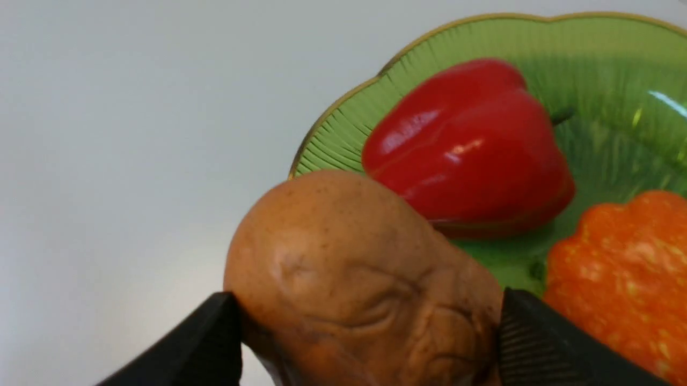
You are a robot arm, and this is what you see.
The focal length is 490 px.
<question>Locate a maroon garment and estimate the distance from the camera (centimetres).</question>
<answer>I can't spot any maroon garment.</answer>
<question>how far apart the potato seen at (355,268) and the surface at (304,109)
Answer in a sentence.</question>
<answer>The distance from the potato seen at (355,268) to the surface at (304,109) is 18.2 cm.</answer>
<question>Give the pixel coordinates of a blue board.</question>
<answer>I don't see a blue board.</answer>
